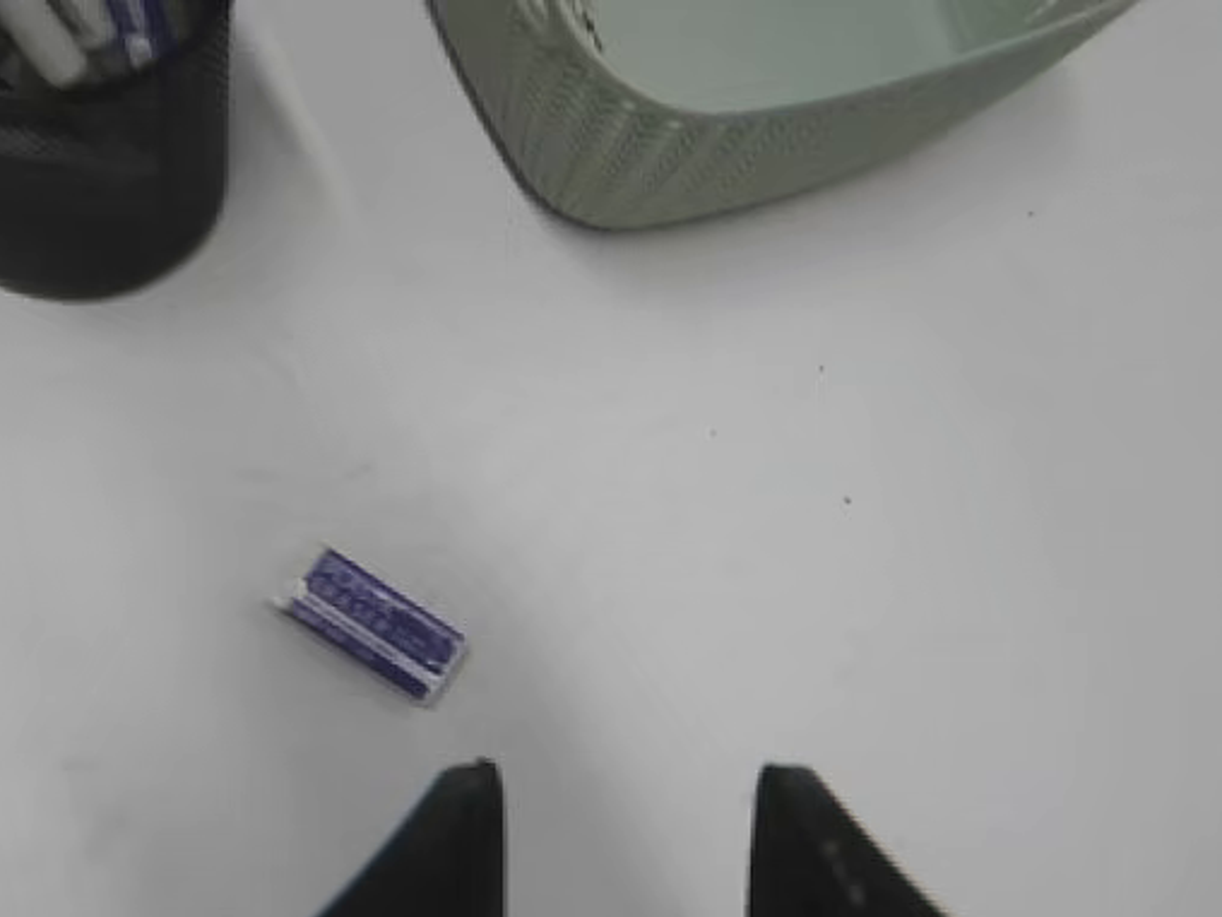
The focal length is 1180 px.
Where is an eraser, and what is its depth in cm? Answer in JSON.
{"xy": [374, 626], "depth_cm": 29.5}
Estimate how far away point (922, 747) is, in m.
0.35
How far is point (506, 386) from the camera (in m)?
0.33
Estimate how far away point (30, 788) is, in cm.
27.5
